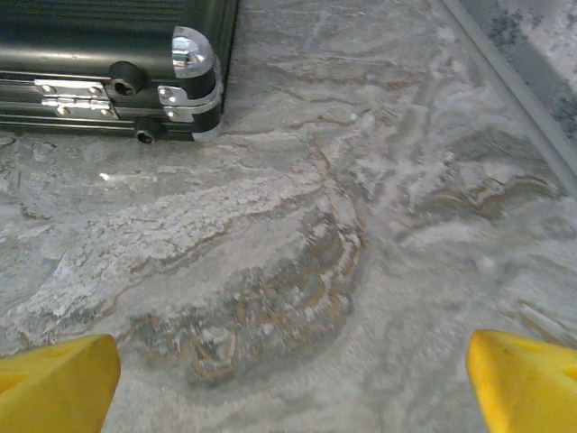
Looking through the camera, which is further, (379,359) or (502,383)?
(379,359)

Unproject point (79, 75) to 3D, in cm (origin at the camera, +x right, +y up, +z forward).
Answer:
(-9.4, 6.3, 15.6)

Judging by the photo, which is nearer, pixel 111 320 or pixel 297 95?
pixel 111 320

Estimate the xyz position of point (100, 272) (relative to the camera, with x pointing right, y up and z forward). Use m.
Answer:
(-0.089, -0.027, 0.164)

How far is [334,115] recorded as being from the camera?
0.223 m

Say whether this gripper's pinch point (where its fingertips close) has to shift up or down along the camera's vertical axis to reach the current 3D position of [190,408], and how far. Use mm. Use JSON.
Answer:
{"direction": "down", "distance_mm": 41}

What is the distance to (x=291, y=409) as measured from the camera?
5.54 inches

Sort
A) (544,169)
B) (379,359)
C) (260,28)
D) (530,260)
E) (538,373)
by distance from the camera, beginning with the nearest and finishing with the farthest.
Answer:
(538,373) → (379,359) → (530,260) → (544,169) → (260,28)

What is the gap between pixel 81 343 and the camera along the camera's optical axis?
8.4 cm

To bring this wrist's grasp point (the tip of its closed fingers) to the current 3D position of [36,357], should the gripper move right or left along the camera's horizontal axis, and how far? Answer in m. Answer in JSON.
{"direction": "left", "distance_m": 0.057}

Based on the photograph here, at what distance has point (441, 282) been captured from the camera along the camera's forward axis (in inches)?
6.73

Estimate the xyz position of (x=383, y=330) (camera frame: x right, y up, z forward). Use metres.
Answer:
(0.042, -0.052, 0.158)

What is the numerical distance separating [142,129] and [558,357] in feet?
0.603

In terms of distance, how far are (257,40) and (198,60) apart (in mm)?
119

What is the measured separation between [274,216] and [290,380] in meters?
0.078

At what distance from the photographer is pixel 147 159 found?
0.651 ft

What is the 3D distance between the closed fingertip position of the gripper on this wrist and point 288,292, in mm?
71

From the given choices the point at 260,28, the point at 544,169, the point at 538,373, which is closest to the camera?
the point at 538,373

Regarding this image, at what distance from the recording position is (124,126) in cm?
18.7

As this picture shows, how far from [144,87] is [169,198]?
56 mm

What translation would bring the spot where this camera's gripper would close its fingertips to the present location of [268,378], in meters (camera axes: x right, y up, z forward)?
(-0.010, -0.032, 0.052)

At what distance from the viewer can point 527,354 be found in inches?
2.97

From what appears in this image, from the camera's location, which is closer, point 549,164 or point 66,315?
point 66,315

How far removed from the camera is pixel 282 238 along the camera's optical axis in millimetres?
178

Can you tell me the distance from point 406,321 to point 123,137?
0.183m

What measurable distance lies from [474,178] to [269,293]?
0.137 meters

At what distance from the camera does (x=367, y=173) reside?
20.2cm
